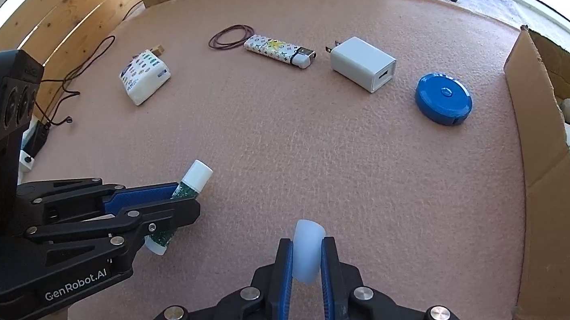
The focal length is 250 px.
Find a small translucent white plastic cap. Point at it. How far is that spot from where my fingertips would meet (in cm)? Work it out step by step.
Where the fingertips would meet: pixel (308, 250), depth ≈ 12.9 cm
Small translucent white plastic cap: pixel (307, 256), depth ≈ 11.4 cm
Ahead = object depth - fingertip depth = 11.4 - 12.9 = -1.5 cm
Right of the fingertips ≈ 0.0 cm
Down from the fingertips ≈ -0.1 cm
Straight-line distance = sqrt(ahead^2 + right^2 + down^2) = sqrt((-1.5)^2 + 0.0^2 + (-0.1)^2) = 1.5 cm
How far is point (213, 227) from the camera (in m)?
0.164
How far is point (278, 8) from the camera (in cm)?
27.3
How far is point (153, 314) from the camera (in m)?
0.142
